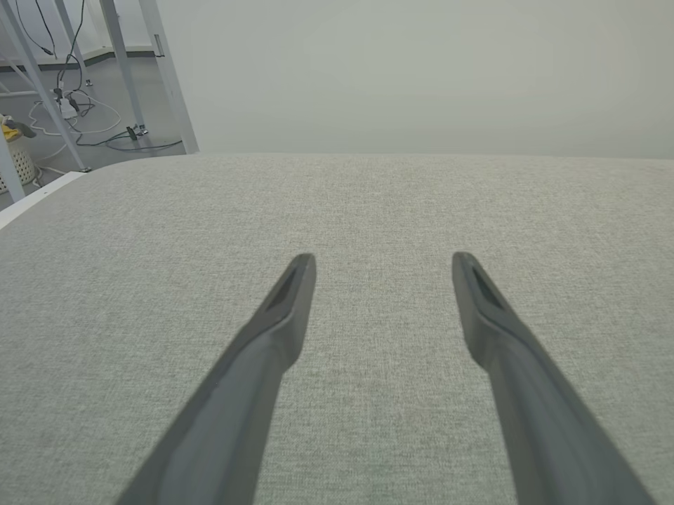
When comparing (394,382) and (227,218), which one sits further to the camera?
(227,218)

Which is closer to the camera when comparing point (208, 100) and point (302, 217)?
point (302, 217)

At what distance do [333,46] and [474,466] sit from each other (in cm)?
58.5

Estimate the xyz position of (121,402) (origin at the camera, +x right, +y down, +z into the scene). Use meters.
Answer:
(-0.110, 0.077, 0.185)

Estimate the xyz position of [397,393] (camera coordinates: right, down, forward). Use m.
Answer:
(0.031, 0.072, 0.175)

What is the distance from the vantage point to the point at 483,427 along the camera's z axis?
16.0 centimetres

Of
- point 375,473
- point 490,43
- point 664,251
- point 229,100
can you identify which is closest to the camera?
point 375,473

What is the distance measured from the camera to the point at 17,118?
1678mm

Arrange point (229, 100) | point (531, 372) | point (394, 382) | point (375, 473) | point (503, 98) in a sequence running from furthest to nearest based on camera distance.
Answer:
point (229, 100) → point (503, 98) → point (394, 382) → point (375, 473) → point (531, 372)

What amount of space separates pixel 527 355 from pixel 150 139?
1640mm

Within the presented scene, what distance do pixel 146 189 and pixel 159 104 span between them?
1724 millimetres

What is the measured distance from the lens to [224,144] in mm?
681

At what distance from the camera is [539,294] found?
212mm

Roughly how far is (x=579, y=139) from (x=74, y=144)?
1.447 m

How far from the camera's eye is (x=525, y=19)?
0.476 metres

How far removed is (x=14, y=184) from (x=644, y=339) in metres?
1.267

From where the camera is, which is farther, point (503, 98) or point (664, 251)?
point (503, 98)

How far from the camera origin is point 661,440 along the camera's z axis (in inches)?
5.78

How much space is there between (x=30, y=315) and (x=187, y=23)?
515mm

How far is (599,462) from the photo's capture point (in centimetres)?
4.8

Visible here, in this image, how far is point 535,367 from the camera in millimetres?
63

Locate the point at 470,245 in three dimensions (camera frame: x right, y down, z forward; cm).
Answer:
(10.1, -0.5, 25.1)

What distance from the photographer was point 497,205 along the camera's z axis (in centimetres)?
29.0
